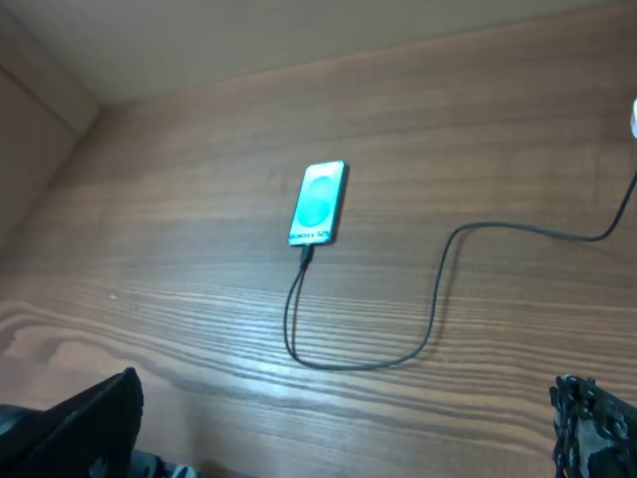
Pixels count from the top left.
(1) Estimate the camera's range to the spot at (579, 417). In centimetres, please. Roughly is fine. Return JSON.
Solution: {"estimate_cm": 8}
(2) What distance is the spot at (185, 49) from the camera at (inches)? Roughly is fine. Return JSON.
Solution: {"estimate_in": 37}
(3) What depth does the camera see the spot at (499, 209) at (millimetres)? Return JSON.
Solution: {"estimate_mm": 516}
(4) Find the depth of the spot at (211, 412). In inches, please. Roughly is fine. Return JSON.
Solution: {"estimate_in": 21}
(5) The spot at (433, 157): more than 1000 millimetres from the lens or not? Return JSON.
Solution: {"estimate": false}
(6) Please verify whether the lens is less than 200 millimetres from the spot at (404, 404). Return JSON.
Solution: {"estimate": false}
